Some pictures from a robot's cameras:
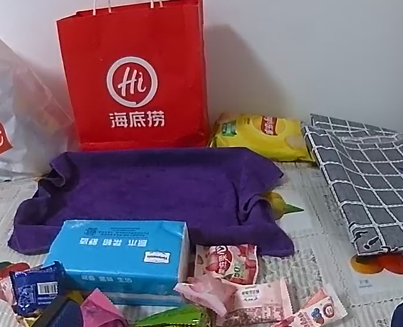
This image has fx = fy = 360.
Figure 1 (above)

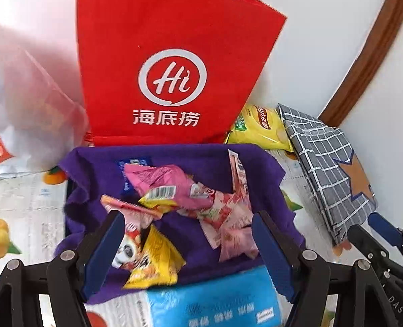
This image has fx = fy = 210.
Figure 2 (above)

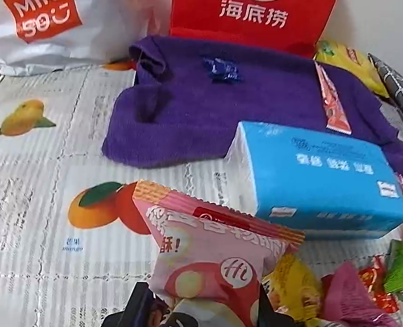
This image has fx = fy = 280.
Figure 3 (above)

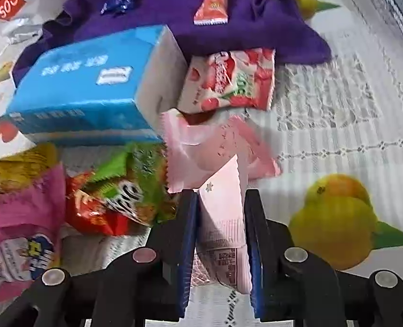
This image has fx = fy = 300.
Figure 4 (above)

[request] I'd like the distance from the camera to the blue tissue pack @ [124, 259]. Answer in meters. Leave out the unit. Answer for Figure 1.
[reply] 0.363
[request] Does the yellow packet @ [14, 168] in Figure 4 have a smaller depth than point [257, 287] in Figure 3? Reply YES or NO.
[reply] NO
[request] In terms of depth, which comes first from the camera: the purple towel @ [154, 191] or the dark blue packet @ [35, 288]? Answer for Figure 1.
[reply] dark blue packet
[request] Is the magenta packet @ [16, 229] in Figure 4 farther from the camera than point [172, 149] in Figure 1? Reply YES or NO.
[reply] NO
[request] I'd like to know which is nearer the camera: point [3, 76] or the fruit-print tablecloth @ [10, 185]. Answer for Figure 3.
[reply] fruit-print tablecloth @ [10, 185]
